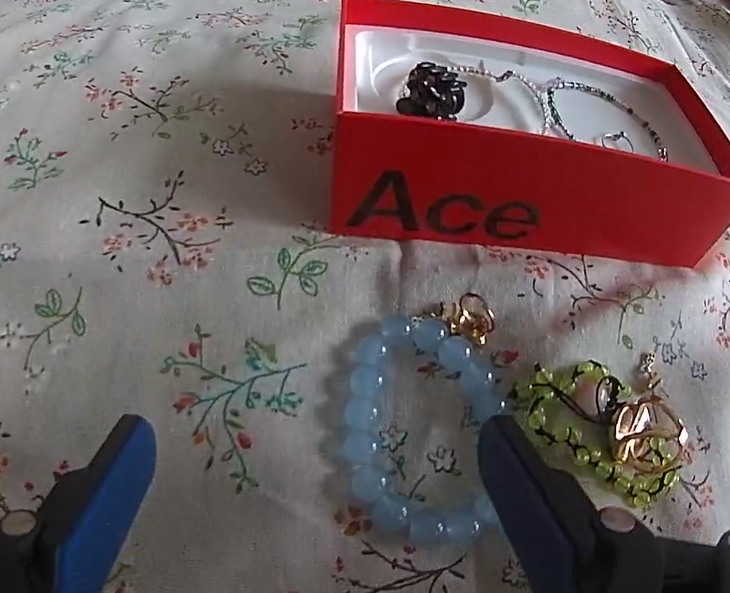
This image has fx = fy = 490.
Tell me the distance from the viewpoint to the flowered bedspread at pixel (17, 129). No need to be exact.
It's roughly 19 cm from the lens.
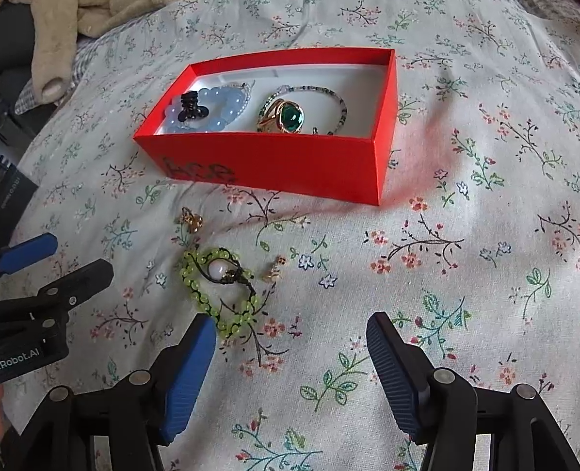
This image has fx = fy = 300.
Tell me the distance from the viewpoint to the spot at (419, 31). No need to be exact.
It's roughly 28 cm from the lens.
